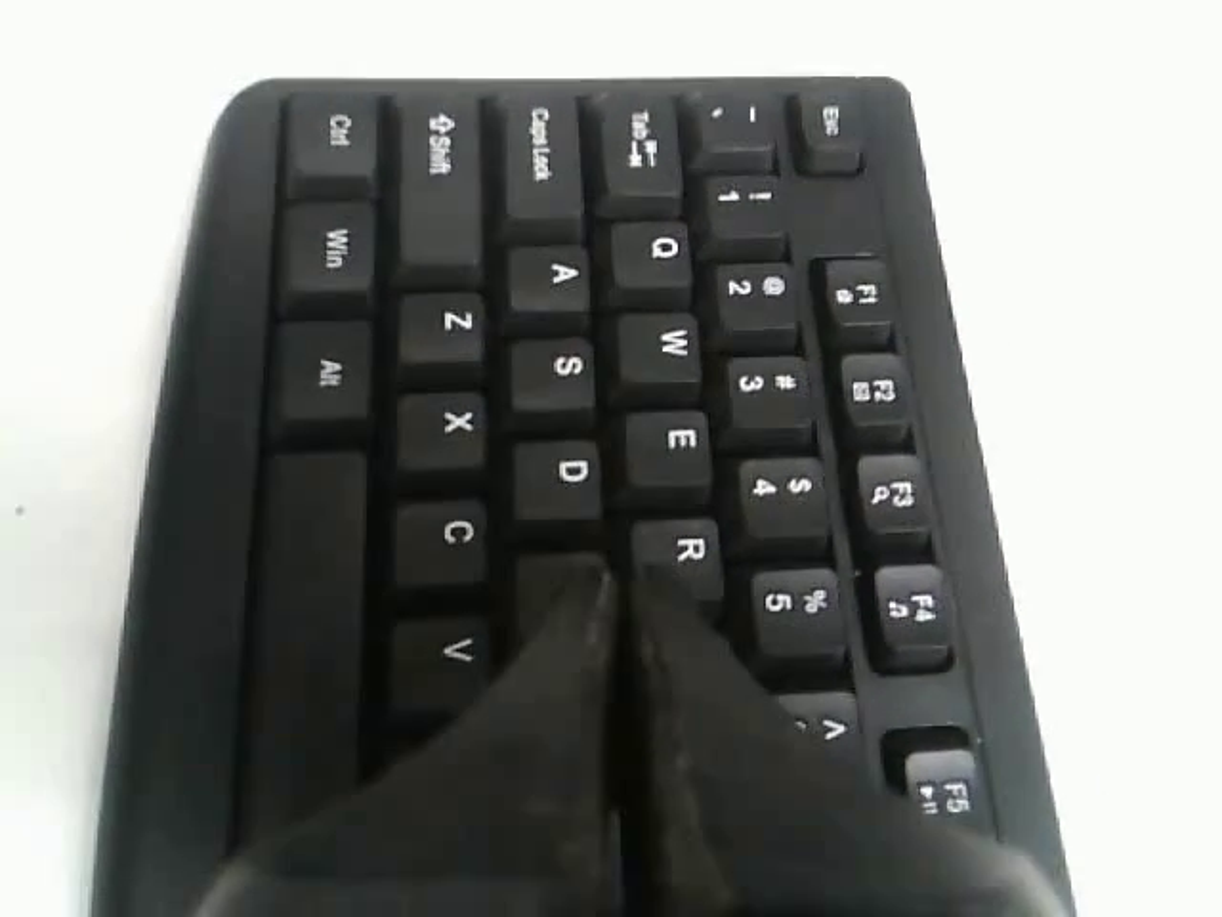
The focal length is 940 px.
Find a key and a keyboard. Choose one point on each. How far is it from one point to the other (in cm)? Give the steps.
Key: at (440, 253), depth: about 16.9 cm
Keyboard: at (503, 329), depth: about 16.7 cm
Difference in the image plane: about 1.8 cm
Depth difference = 16.9 - 16.7 = 0.2 cm
Total distance = sqrt(difference in the image plane^2 + depth difference^2) = sqrt(1.8^2 + 0.2^2) = 1.8 cm
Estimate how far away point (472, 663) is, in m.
0.145
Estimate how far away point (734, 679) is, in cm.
8.7
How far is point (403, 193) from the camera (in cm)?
17.2
